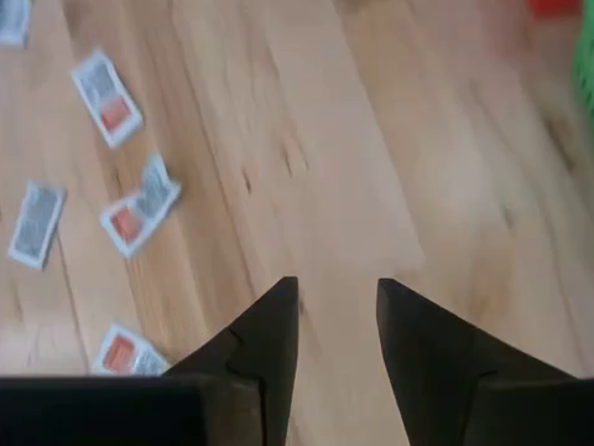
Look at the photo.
Give the horizontal offset in the image from the fingertips to the crinkled white printed packet at <130, 358>.
A: 12 cm left
B: 12 cm right
A: 12 cm left
Give the vertical distance between the gripper's pointing direction and the crinkled white printed packet at <130, 358> in the hand-mounted camera view.
A: 11 cm down
B: 11 cm up
A: 11 cm down
